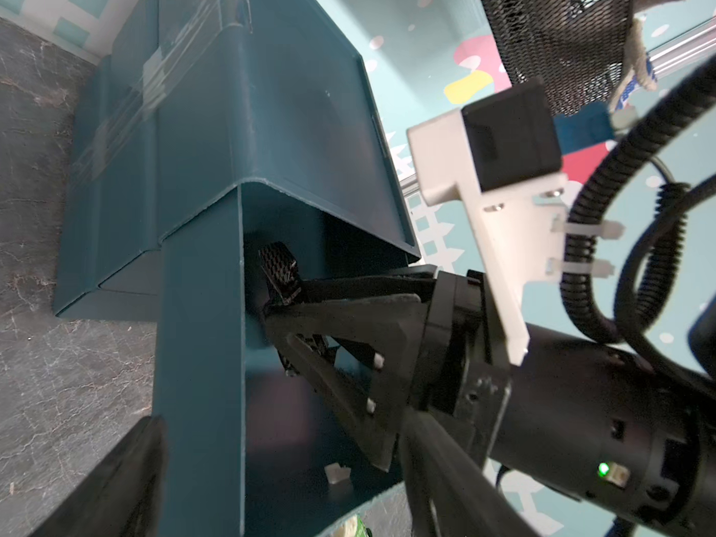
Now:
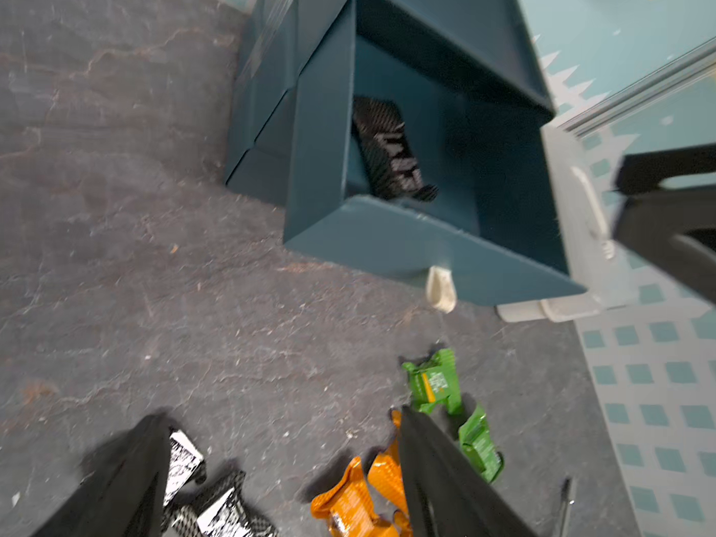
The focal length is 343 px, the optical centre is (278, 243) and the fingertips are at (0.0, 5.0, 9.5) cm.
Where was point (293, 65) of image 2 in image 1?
[156, 223]
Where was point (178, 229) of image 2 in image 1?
out of view
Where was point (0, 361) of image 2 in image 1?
out of view
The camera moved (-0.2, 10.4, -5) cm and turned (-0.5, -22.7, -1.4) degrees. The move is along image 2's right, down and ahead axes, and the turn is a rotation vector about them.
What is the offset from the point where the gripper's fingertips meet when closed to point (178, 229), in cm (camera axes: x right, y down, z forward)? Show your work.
Match in image 1: out of view, so can't triangulate
Depth ≈ 32.8 cm
Right of the camera = (x − centre x) × depth / focal length = (178 − 278) × 32.8 / 343 = -9.6 cm
Down from the camera = (y − centre y) × depth / focal length = (229 − 243) × 32.8 / 343 = -1.3 cm
From the fingertips = (right, down, depth) − fingertips = (-9.6, -1.3, 32.8) − (0.0, 5.0, 9.5) = (-9.6, -6.3, 23.3) cm
Between the fingers? no
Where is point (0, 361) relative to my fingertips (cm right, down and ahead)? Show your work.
Match in image 1: out of view, so can't triangulate
Depth ≈ 23.7 cm
Right of the camera ≈ -19.3 cm
Down from the camera ≈ 7.7 cm
From the fingertips = (right, down, depth) − fingertips = (-19.3, 7.7, 23.7) − (0.0, 5.0, 9.5) = (-19.3, 2.7, 14.2) cm
Between the fingers? no
